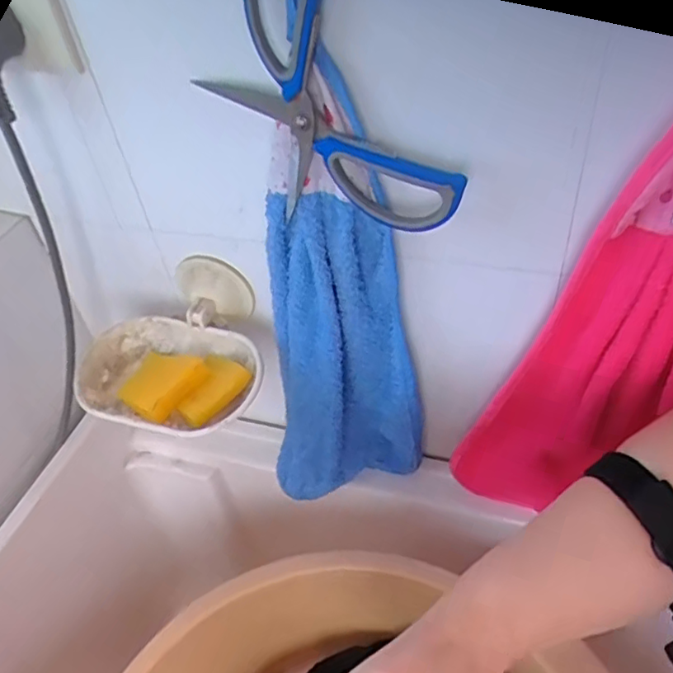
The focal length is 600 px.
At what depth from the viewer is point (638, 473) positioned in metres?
0.32

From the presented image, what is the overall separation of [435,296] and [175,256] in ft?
0.69

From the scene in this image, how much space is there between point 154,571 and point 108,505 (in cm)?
11.2

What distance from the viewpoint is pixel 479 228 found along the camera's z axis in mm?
400

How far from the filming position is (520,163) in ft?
1.01

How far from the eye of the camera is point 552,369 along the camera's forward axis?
42.0cm

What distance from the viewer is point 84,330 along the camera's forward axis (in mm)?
597

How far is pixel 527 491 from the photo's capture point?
1.595ft

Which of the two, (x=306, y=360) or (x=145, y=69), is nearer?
(x=145, y=69)

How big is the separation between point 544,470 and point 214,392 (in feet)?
0.86

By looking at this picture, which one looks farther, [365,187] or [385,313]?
[385,313]

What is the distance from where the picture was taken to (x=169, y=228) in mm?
464

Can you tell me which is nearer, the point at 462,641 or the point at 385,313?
the point at 462,641

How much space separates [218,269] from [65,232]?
0.14 metres

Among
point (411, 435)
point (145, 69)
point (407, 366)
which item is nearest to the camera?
point (145, 69)

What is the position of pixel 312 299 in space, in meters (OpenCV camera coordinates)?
(-0.016, -0.025, 0.419)

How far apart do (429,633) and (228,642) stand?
0.977 feet

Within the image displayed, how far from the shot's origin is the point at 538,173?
0.31m

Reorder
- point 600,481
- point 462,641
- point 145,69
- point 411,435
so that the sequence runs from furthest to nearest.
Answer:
point 411,435
point 145,69
point 600,481
point 462,641

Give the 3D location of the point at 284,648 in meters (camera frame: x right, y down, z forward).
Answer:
(-0.046, 0.275, 0.532)

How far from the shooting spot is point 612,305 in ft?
1.20

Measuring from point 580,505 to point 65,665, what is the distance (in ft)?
1.76

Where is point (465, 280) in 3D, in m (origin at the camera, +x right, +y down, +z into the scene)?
(0.087, -0.038, 0.408)
